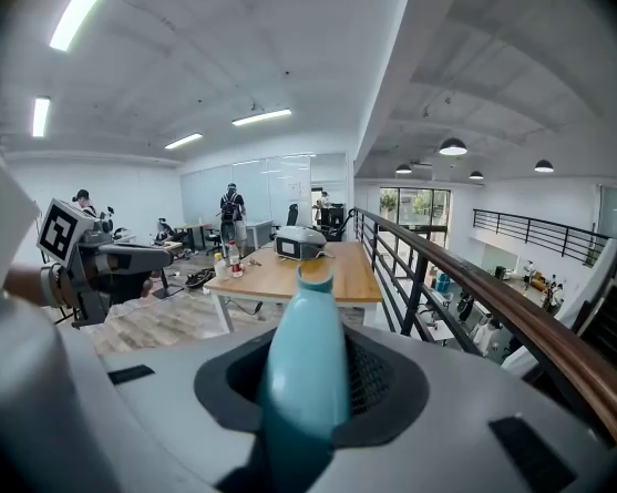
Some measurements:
less depth (the spot at pixel (429, 180) vs the spot at pixel (237, 111)): spot at pixel (237, 111)
greater camera distance (the spot at pixel (219, 276), the spot at pixel (397, 183)): spot at pixel (397, 183)
distance camera to the spot at pixel (372, 94) (m): 1.26
sensor-to-spot at pixel (253, 117) distance (m): 2.63
direct distance the spot at pixel (429, 180)–the spot at pixel (237, 111) (m): 6.57
sensor-to-spot at pixel (440, 115) distance (m): 2.67
